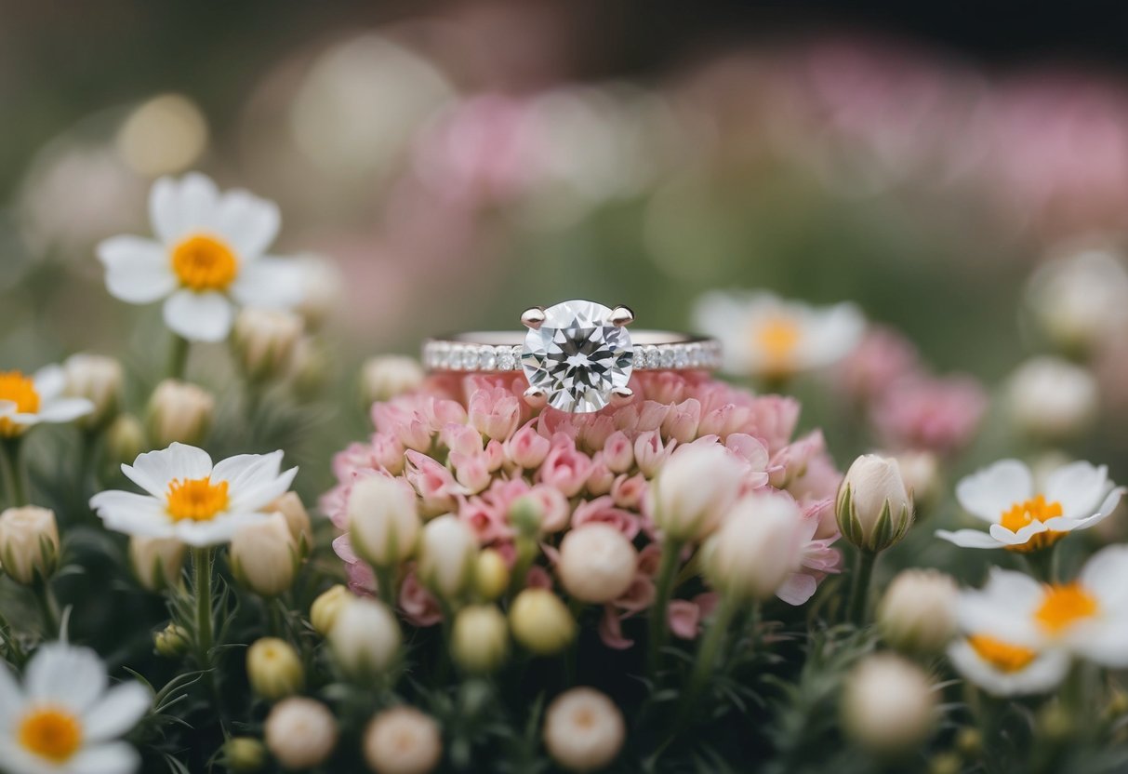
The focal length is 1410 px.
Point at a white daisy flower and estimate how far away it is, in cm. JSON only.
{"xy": [201, 259], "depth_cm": 11.4}
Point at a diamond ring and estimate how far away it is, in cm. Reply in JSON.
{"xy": [572, 353], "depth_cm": 9.6}
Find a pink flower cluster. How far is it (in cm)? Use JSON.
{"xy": [583, 475], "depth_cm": 8.9}
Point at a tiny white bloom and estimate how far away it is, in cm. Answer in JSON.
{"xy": [194, 496], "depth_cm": 9.0}
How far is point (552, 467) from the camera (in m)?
0.089
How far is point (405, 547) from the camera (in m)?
0.085
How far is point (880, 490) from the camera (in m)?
0.092
